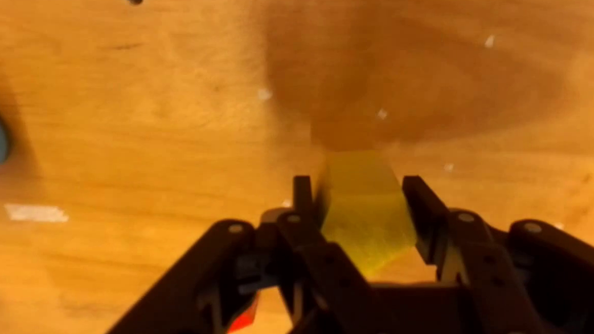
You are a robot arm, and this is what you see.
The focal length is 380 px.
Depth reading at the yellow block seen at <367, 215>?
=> 137 mm
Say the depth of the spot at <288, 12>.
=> 176 mm
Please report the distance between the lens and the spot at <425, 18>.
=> 173 mm
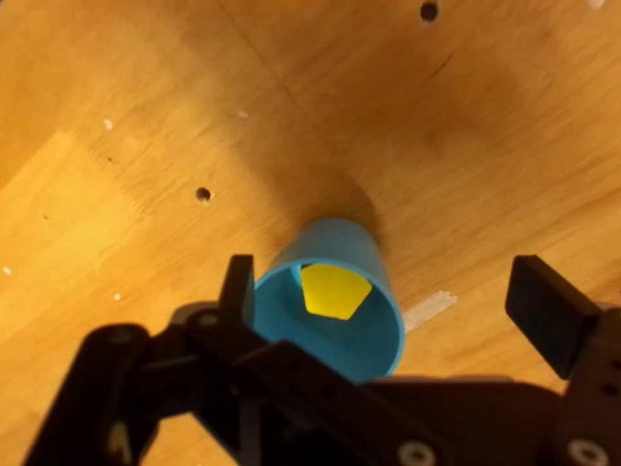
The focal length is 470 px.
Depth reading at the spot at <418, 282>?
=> 286 mm
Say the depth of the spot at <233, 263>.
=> 146 mm
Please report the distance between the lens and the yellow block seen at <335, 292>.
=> 268 mm
